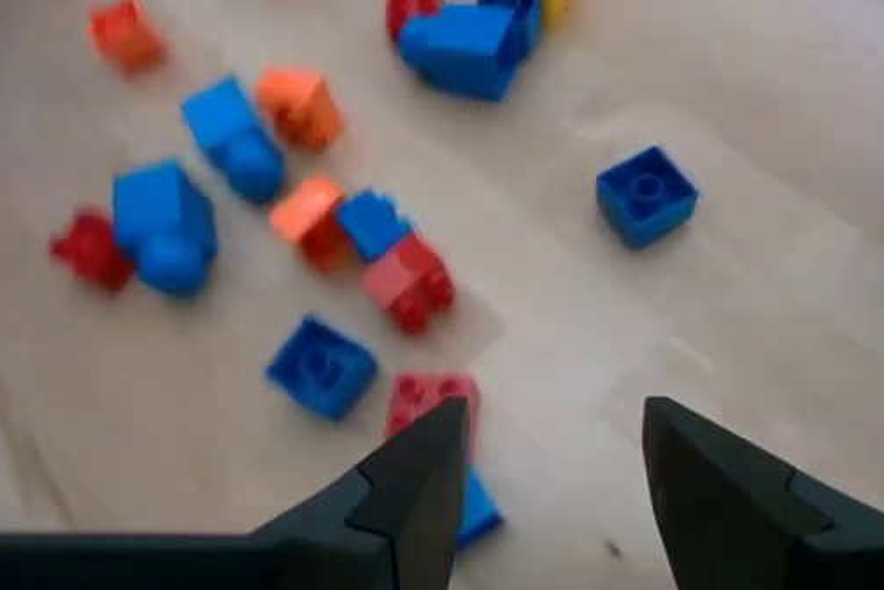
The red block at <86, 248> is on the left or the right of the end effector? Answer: left
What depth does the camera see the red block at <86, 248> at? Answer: approximately 10.5 in
